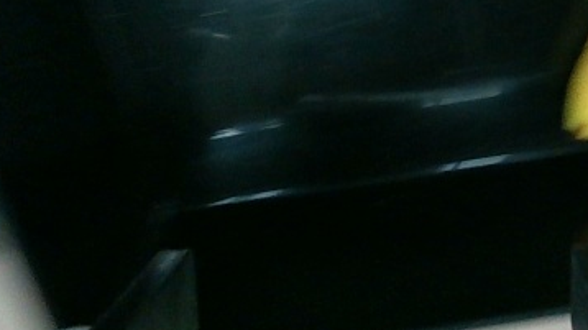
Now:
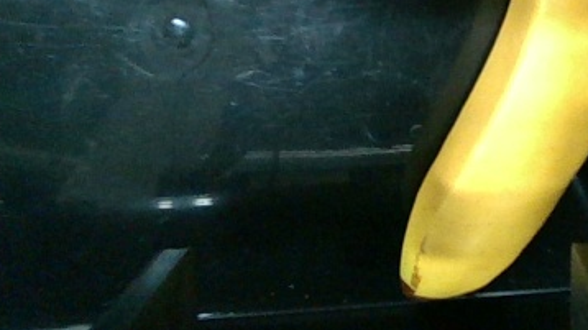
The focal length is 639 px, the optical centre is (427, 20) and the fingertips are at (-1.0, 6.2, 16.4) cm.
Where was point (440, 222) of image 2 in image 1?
out of view
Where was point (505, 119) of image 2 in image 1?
out of view
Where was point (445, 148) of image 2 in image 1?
out of view
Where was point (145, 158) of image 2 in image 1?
[392, 63]
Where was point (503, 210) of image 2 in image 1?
out of view
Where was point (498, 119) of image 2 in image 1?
out of view
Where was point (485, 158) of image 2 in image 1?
out of view
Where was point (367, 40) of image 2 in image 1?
out of view
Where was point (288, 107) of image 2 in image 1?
[493, 17]
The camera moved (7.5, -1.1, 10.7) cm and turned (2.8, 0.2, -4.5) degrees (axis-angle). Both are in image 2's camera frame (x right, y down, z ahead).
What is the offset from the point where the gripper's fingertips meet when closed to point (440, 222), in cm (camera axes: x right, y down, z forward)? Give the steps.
Match in image 1: out of view, so can't triangulate
Depth by eye: about 19.1 cm
Right of the camera = (x - centre x) * depth / focal length = (440 - 427) * 19.1 / 639 = 0.4 cm
Down from the camera = (y - centre y) * depth / focal length = (222 - 20) * 19.1 / 639 = 6.0 cm
Offset = (right, down, depth) - fingertips = (0.4, 6.0, 19.1) - (-1.0, 6.2, 16.4) = (1.4, -0.2, 2.7) cm
Between the fingers? no
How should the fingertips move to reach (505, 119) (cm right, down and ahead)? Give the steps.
Match in image 1: out of view, so can't triangulate
Depth by eye: about 17.9 cm
Right of the camera = (x - centre x) * depth / focal length = (505 - 427) * 17.9 / 639 = 2.2 cm
Down from the camera = (y - centre y) * depth / focal length = (119 - 20) * 17.9 / 639 = 2.8 cm
Offset = (right, down, depth) - fingertips = (2.2, 2.8, 17.9) - (-1.0, 6.2, 16.4) = (3.2, -3.4, 1.5) cm
Between the fingers? no
